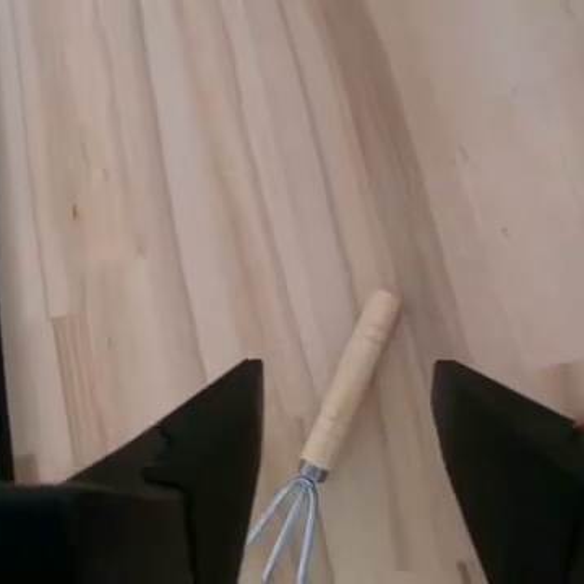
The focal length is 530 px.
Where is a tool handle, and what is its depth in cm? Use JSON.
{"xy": [370, 334], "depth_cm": 25.8}
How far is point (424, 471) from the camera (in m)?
0.26
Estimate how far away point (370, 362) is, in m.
0.26
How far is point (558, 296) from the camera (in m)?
0.25
